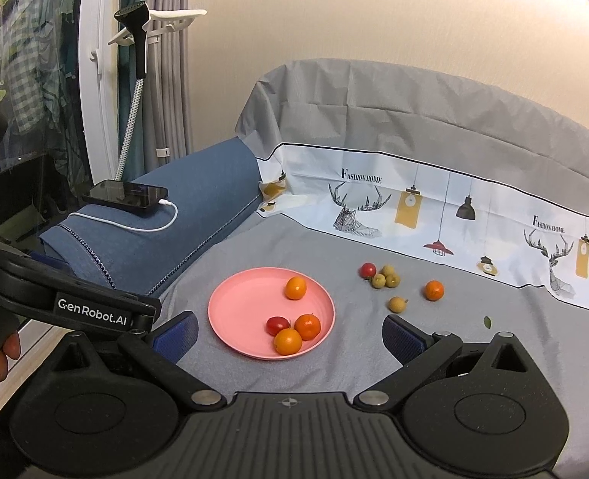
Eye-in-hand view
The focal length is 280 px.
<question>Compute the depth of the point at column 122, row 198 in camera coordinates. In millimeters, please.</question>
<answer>413 millimeters</answer>
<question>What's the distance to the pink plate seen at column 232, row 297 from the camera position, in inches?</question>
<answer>18.3 inches</answer>
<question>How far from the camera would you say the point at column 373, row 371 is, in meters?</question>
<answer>0.360 meters</answer>
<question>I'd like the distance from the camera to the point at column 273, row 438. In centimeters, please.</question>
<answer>4.4 centimeters</answer>
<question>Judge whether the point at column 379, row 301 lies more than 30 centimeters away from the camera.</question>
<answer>Yes</answer>
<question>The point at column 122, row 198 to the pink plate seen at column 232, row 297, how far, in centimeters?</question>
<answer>25.4 centimeters</answer>
